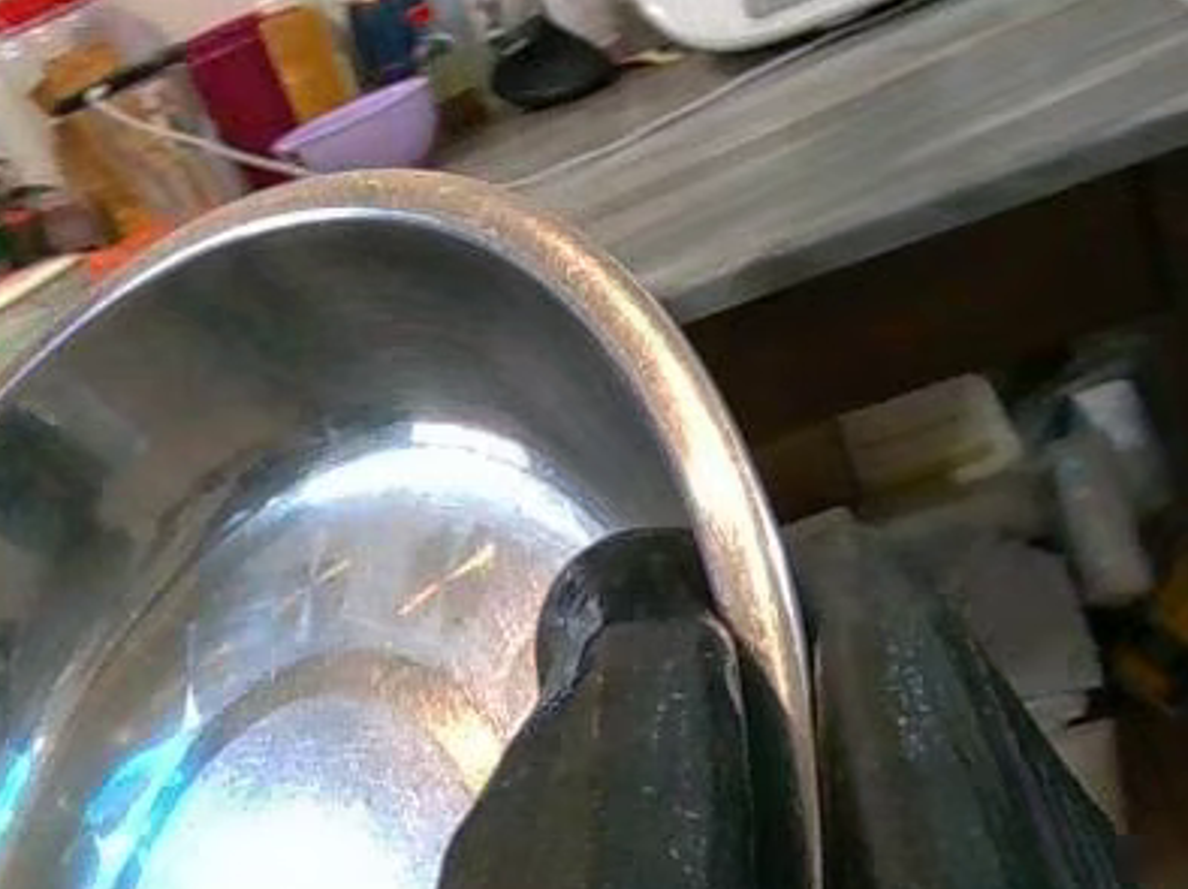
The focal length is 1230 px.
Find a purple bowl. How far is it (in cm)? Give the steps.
Position in the image: (384, 131)
Edge pixels: (294, 161), (435, 114)
Span in pixels = sqrt((435 - 294)^2 + (161 - 114)^2) = 149 px
True span: about 11.6 cm
Depth = focal length * true span / span in pixels = 1230 * 11.6 / 149 = 95.8 cm
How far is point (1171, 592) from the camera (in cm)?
103.1
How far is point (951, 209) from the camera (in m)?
0.495
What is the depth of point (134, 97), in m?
0.837
